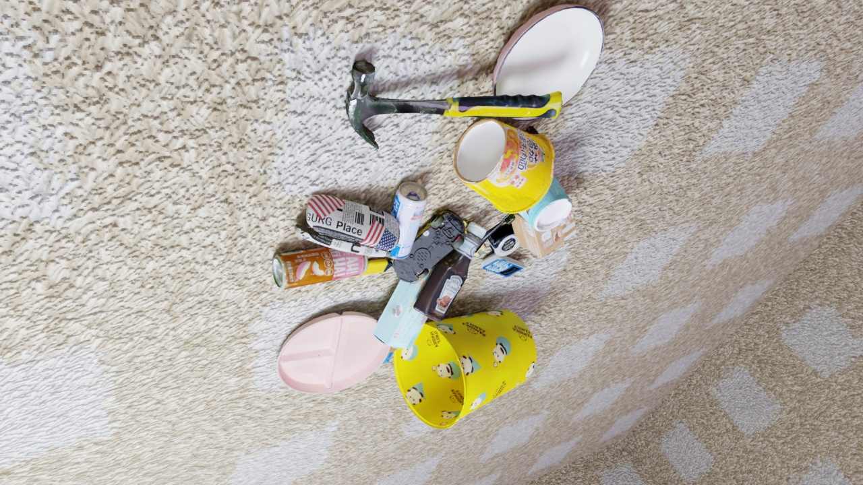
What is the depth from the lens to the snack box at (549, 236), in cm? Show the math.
Edges: (513, 230), (576, 230)
Physical size across the line of sight ≈ 12.2 cm
Apparent size = 576 − 513 = 63 px
Focal length ≈ 620 px
Depth = focal length × physical size ÷ apparent size = 620 × 12.2 ÷ 63 = 120.1 cm
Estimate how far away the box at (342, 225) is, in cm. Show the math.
Edges: (305, 214), (399, 239)
Physical size across the line of sight ≈ 15.0 cm
Apparent size = √((399 − 305)² + (239 − 214)²) = 97 px
Depth = focal length × physical size ÷ apparent size = 620 × 15.0 ÷ 97 = 95.9 cm
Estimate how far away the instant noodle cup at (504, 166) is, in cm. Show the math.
Edges: (453, 165), (554, 165)
Physical size across the line of sight ≈ 16.1 cm
Apparent size = 554 − 453 = 101 px
Depth = focal length × physical size ÷ apparent size = 620 × 16.1 ÷ 101 = 98.8 cm
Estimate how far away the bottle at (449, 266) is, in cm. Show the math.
Edges: (478, 225), (425, 316)
Physical size across the line of sight ≈ 19.5 cm
Apparent size = √((478 − 425)² + (316 − 225)²) = 105 px
Depth = focal length × physical size ÷ apparent size = 620 × 19.5 ÷ 105 = 115.1 cm
